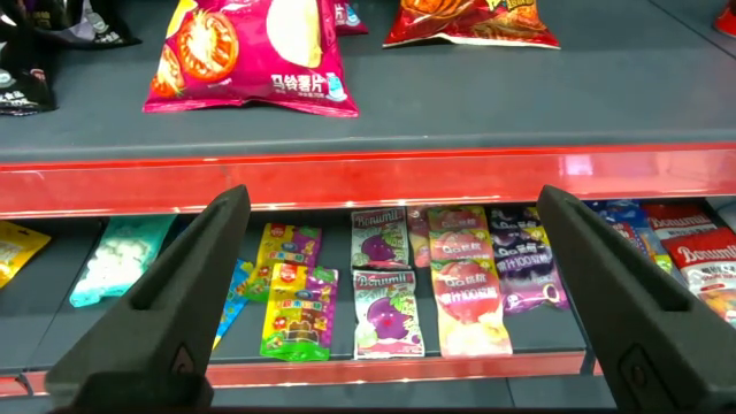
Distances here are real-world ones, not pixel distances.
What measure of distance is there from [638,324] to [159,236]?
2.261ft

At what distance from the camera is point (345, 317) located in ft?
2.06

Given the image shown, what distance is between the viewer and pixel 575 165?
26.9cm

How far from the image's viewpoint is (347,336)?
0.61 meters

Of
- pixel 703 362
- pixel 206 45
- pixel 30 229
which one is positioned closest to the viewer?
pixel 703 362

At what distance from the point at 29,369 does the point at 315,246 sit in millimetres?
464

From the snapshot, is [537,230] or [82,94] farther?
[537,230]

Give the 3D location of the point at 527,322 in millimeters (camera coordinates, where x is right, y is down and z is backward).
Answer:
(261, 182, -617)

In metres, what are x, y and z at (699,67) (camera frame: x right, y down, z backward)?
(0.306, -0.133, -0.346)

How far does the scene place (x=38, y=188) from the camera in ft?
0.91

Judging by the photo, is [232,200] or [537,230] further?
[537,230]

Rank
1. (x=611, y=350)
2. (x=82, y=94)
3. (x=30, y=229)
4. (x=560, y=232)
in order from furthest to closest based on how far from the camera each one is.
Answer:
(x=30, y=229), (x=82, y=94), (x=560, y=232), (x=611, y=350)

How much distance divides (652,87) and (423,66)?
19.7cm

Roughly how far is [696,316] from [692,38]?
45.5 cm

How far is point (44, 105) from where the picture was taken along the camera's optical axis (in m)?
0.31

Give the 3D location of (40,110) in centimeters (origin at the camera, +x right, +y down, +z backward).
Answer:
(-26.8, -8.3, -30.6)

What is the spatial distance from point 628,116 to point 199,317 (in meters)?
0.33

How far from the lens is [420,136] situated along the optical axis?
0.27 metres

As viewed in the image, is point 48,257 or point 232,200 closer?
point 232,200

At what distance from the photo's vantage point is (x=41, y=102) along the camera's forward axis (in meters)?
0.31

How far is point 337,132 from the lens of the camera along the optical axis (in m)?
0.27

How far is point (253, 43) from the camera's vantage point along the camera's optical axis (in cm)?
25.9

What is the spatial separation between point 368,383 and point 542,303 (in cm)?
32.1
